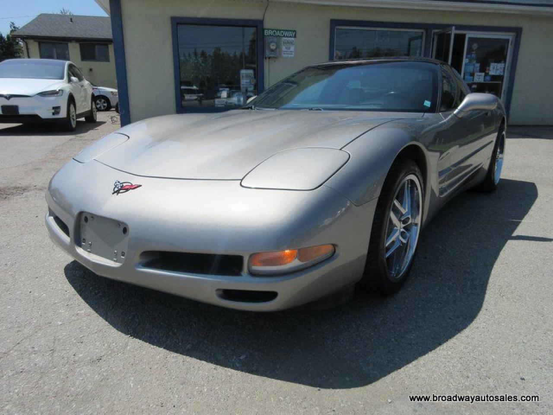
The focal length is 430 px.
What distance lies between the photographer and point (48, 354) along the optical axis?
1.79 metres

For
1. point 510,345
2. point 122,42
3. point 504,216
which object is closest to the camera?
point 510,345

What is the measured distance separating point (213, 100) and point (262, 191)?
25.6 ft

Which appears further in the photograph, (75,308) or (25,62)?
(25,62)

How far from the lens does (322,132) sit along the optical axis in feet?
7.15

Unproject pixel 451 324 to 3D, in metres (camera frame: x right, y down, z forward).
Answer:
(0.83, 0.56, 2.02)

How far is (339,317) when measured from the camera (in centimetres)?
208

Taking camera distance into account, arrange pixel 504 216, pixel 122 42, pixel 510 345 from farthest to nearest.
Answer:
pixel 122 42, pixel 504 216, pixel 510 345

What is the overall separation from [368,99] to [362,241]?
4.71 feet

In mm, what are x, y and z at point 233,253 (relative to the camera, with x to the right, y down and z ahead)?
(-161, 174, 1613)

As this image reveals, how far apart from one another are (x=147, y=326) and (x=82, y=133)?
818 centimetres

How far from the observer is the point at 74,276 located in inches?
97.2

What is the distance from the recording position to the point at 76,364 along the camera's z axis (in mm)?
1734

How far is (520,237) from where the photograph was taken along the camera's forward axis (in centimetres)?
317

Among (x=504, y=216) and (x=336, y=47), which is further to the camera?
(x=336, y=47)

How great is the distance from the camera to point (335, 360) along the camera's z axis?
176 centimetres

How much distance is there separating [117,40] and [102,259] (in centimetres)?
727

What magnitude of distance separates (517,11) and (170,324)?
35.3ft

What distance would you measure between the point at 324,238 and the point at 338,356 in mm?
520

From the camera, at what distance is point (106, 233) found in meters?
1.86

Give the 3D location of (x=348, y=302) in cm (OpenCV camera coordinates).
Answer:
(37, 49, 219)

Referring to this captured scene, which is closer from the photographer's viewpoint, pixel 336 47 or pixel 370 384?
pixel 370 384

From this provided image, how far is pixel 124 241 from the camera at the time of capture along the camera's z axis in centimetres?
178
